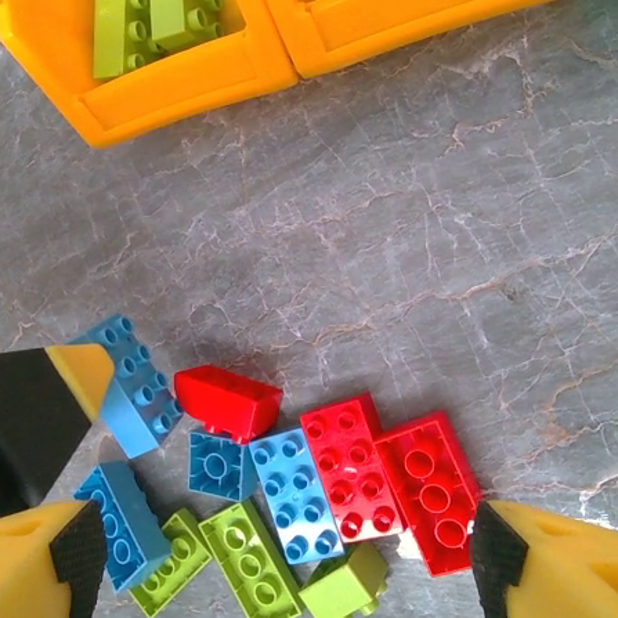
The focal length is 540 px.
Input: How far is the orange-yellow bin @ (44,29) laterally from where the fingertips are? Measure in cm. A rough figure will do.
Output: 11 to the left
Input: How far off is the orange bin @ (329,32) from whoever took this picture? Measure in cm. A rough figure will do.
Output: 22
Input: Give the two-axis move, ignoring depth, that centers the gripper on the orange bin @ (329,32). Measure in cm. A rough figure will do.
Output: 2 to the right; 8 up
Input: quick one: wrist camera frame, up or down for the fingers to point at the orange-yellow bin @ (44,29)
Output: up
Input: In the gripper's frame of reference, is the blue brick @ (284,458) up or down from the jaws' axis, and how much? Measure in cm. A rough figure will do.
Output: 10 down
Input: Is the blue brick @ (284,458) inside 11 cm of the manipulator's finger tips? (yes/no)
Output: No.
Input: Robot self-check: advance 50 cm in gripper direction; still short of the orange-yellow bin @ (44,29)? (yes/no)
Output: No.
